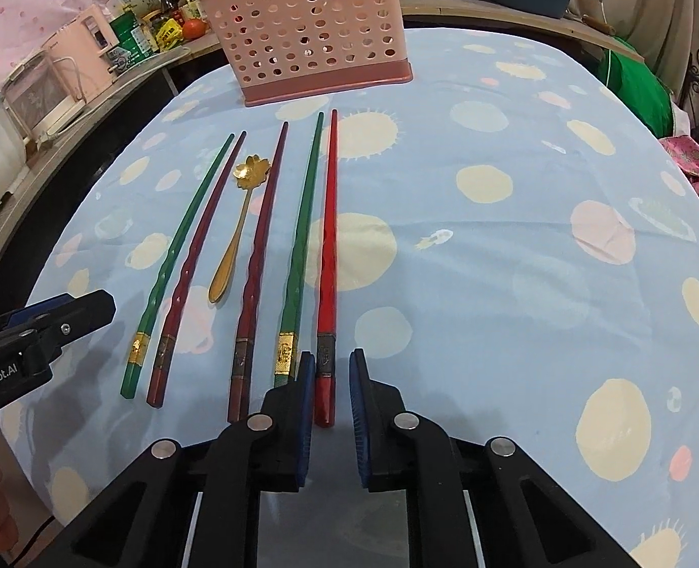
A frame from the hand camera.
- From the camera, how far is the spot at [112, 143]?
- 19.4 in.
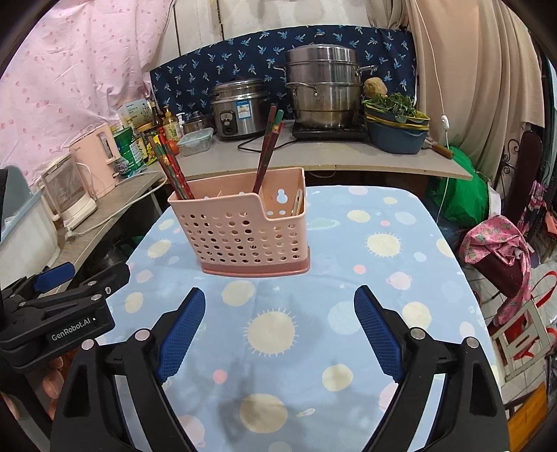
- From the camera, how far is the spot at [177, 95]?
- 37.4 in.
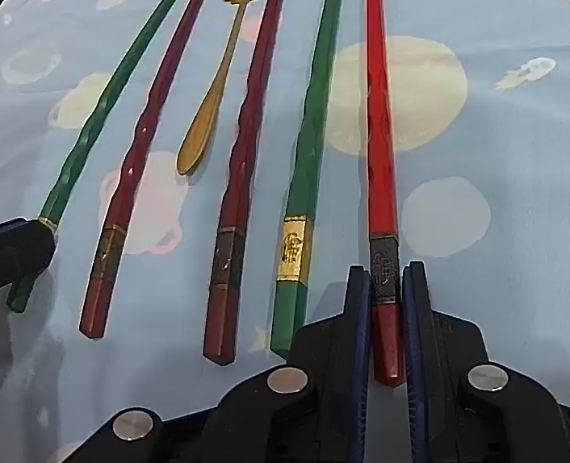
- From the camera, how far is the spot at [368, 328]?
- 4.0 in.
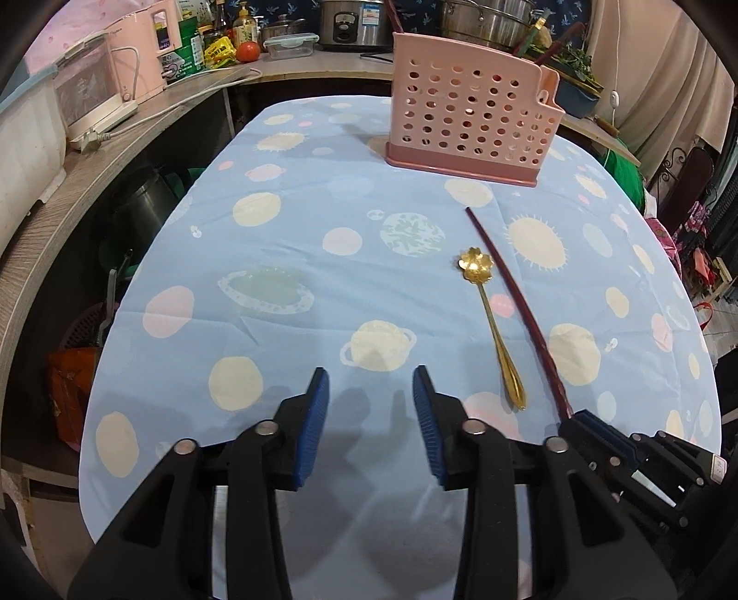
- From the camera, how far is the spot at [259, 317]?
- 6.8 in.
